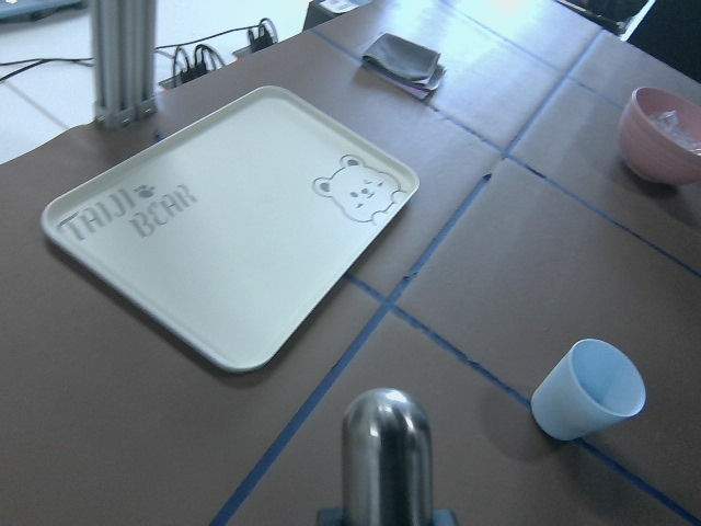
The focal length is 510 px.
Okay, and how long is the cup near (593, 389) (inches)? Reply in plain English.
Judging from the image, the cup near (593, 389) is about 4.0 inches long.

